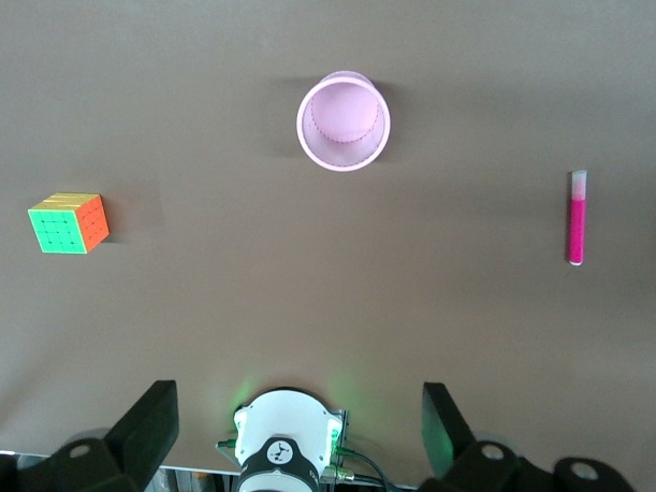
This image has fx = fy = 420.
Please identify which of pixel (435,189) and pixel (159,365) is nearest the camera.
pixel (435,189)
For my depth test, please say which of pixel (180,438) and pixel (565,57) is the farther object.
pixel (180,438)
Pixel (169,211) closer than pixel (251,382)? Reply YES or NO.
YES
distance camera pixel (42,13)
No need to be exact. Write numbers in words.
four hundred fifty-seven millimetres
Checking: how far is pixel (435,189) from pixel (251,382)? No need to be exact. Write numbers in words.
four hundred thirty-six millimetres
